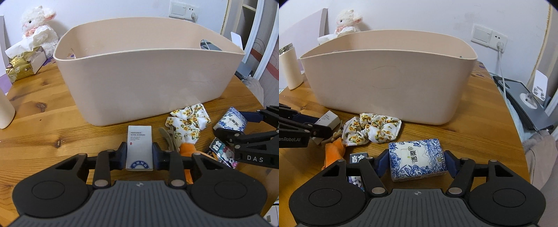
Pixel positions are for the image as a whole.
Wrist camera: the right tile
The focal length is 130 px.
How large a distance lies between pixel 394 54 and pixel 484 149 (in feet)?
0.616

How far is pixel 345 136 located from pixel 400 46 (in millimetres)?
252

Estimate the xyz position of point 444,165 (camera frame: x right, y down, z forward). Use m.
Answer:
(0.027, 0.045, 0.129)

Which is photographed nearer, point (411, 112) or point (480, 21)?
point (411, 112)

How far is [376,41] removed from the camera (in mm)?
280

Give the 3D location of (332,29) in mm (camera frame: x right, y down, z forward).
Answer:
(-497, -536, 483)

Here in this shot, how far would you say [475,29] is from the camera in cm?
42.5

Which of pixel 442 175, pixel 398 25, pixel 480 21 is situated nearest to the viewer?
pixel 442 175

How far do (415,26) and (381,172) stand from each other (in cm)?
60.2

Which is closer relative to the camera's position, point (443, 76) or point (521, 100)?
point (443, 76)

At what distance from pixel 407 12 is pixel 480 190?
64.6 centimetres

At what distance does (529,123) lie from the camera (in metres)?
0.333

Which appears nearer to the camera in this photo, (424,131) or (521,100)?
(424,131)

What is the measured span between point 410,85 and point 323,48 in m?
0.236

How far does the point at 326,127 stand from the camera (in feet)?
0.481

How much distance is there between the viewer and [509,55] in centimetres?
46.2

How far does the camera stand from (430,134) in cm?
20.1

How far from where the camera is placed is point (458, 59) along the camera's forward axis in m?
0.118

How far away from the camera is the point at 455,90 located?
0.498 ft

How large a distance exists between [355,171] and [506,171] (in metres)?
0.105

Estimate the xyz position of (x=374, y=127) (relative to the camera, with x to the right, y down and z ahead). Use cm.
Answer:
(-6.1, 0.7, 17.3)

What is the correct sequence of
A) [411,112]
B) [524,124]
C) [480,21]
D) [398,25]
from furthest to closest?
[398,25] > [480,21] > [524,124] > [411,112]

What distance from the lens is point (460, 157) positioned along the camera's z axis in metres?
0.177
